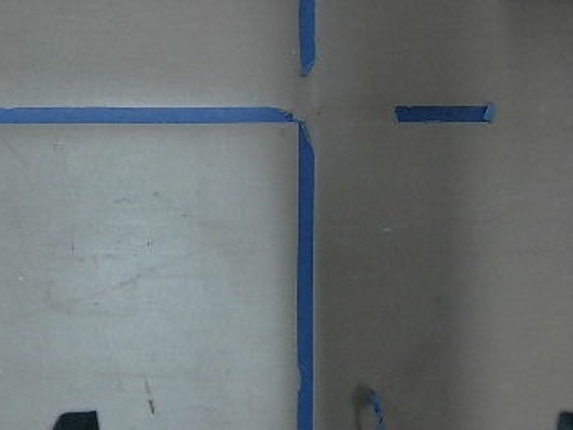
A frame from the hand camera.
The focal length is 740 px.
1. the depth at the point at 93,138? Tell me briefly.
46.8 cm from the camera.
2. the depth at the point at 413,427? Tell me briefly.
50.9 cm from the camera.
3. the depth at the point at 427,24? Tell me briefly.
45.5 cm from the camera.
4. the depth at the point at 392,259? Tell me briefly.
48.5 cm from the camera.
